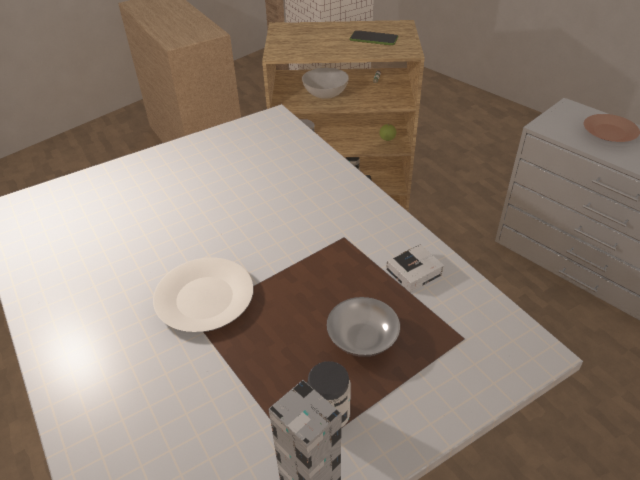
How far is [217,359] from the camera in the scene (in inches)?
40.21

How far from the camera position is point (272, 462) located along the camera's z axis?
34.60 inches

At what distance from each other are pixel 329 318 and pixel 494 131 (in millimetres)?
2472

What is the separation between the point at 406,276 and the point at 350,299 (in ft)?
0.428

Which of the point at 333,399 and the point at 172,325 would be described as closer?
the point at 333,399

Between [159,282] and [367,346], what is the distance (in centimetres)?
43.1

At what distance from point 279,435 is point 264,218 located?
648mm

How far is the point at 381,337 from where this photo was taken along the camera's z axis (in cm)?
104.1

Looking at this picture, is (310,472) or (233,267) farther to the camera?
(233,267)

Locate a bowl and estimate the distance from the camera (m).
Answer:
(363,326), 1.061 m

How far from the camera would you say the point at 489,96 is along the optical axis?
11.406 feet

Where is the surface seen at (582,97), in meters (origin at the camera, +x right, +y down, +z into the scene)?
(1.423, -0.773, 3.105)

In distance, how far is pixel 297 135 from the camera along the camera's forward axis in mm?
1554

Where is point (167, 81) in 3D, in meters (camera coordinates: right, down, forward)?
(-0.691, -0.718, 2.595)

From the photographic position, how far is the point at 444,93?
11.536 feet

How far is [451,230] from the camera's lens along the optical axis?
259.6 centimetres

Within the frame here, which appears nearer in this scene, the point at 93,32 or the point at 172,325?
the point at 172,325

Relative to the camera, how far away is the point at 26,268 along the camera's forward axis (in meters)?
1.202
